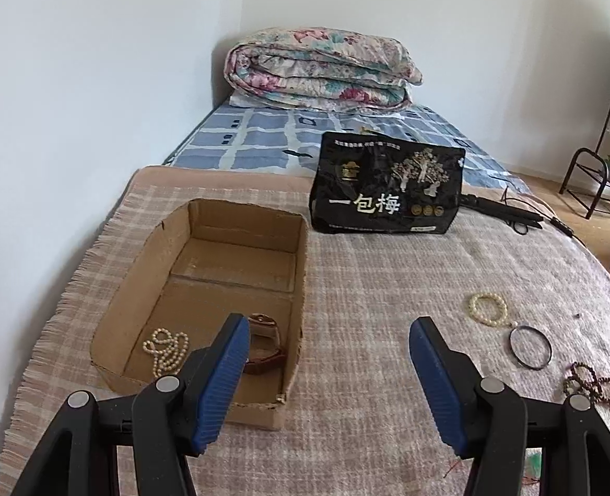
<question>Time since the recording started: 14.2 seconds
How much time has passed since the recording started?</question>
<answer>14.2 seconds have passed since the recording started.</answer>
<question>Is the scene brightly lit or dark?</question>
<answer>Brightly lit.</answer>
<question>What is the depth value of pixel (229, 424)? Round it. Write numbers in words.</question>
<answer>twenty-five centimetres</answer>
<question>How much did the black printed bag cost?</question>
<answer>Can't tell from the photo.</answer>
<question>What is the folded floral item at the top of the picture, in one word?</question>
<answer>Quilt</answer>
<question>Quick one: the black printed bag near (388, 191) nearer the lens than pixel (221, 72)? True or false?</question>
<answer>true</answer>
